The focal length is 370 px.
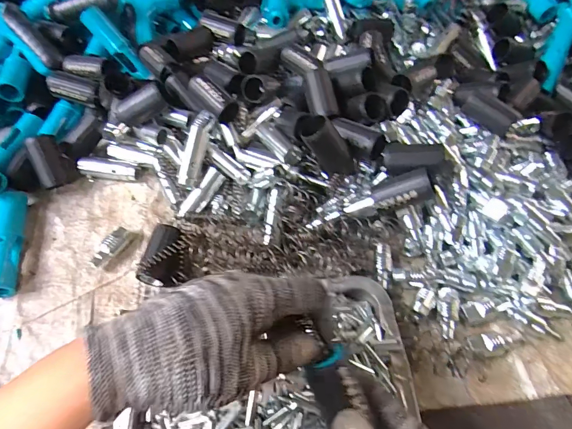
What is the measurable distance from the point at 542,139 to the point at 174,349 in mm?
528

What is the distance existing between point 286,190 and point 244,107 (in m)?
0.153

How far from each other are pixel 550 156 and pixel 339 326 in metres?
0.348

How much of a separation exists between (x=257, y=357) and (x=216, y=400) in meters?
0.030

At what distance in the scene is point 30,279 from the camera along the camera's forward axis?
407mm

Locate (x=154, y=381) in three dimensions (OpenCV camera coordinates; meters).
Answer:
(-0.064, 0.082, 0.182)

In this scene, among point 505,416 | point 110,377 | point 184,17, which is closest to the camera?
point 110,377

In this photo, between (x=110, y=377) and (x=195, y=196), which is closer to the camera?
(x=110, y=377)

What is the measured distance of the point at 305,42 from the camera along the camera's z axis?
1.954ft

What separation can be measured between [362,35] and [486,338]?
43.4cm

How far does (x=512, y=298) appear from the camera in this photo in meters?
0.395

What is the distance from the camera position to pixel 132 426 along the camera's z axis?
1.033 ft

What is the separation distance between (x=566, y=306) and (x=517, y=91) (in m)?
0.286

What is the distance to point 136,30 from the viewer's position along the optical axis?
0.550 meters

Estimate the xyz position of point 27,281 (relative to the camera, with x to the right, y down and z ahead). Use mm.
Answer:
(-281, 72, 405)

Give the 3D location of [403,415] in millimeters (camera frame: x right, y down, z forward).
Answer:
(81, 139, 257)

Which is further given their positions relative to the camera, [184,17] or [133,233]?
[184,17]

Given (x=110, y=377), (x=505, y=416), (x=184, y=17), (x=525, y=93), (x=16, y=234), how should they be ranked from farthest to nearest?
(x=184, y=17), (x=525, y=93), (x=16, y=234), (x=505, y=416), (x=110, y=377)

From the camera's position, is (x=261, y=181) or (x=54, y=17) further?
(x=54, y=17)

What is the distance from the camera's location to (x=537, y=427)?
34.5cm

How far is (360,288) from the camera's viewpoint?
37.7cm

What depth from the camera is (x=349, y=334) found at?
353 millimetres

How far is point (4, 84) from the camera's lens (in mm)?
474
